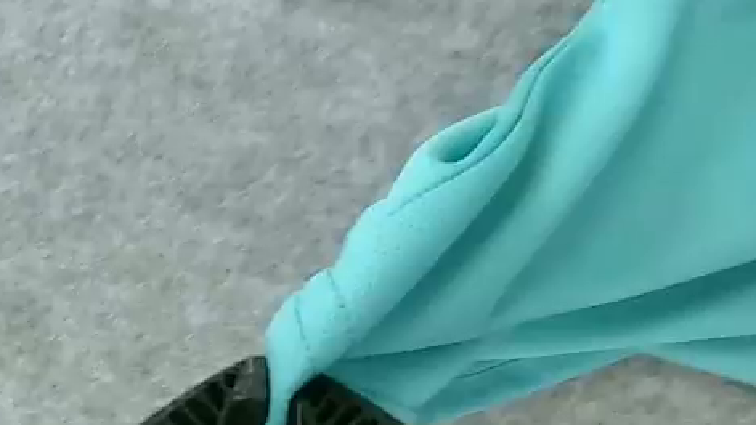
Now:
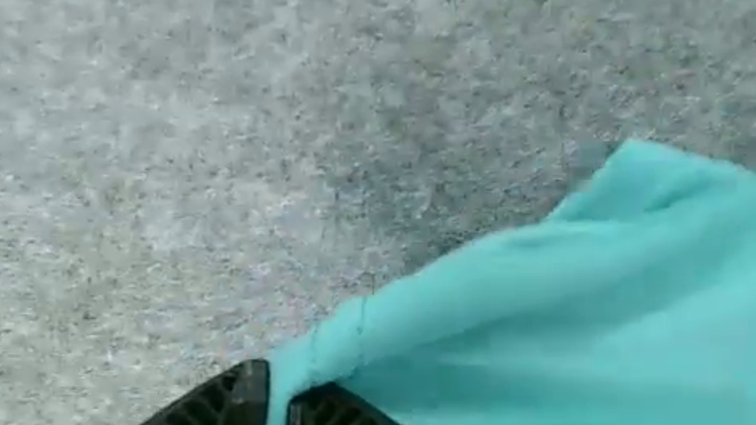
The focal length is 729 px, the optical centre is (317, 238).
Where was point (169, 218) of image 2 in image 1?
[200, 301]
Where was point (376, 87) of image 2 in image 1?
[328, 215]
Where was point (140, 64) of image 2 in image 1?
[188, 202]
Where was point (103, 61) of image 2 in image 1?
[167, 200]
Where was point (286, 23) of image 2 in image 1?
[273, 177]
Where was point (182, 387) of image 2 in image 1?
out of view
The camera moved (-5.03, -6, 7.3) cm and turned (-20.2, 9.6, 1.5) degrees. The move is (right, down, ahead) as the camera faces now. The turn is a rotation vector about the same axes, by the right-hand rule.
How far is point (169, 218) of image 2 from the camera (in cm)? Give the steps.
Same point in image 1: (200, 301)
Lens distortion: small
Without the rotation = (200, 301) rotated by (20.2, -9.6, -1.5) degrees = (61, 41)
Shift in y = 41 - 218 = -177 px
Pixels from centre = 41 - 238 = -197 px
Depth = (focal length × move down - pixels from centre × move ahead) / shift = (729 × (-6) - (-197) × 7.3) / (-177) = (-4374 - (-1438.1)) / (-177) = -2935.9 / (-177) = 16.6 cm
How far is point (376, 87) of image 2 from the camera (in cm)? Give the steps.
Same point in image 1: (328, 215)
Lens distortion: small
Without the rotation = (328, 215) rotated by (20.2, -9.6, -1.5) degrees = (195, -58)
Shift in x = 195 - 376 = -181 px
Pixels from centre = 195 - 317 = -122 px
Depth = (focal length × move right - pixels from centre × move ahead) / shift = (729 × (-5.03) - (-122) × 7.3) / (-181) = (-3666.87 - (-890.6)) / (-181) = -2776.27 / (-181) = 15.3 cm
